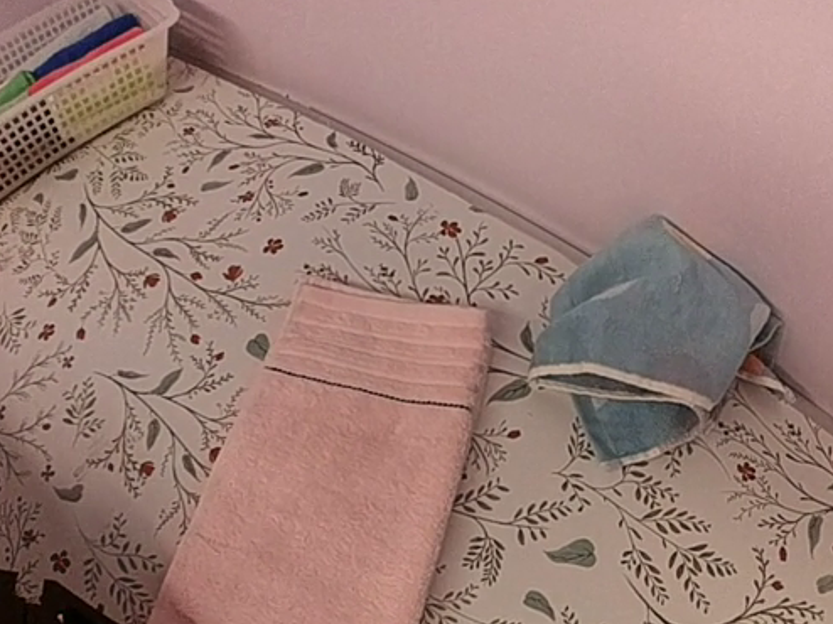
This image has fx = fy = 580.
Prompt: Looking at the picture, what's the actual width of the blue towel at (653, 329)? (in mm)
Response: 145 millimeters

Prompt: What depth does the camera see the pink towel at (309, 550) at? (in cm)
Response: 33 centimeters

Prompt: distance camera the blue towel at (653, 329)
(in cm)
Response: 35 centimeters

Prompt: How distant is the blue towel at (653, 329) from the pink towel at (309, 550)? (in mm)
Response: 253 millimeters

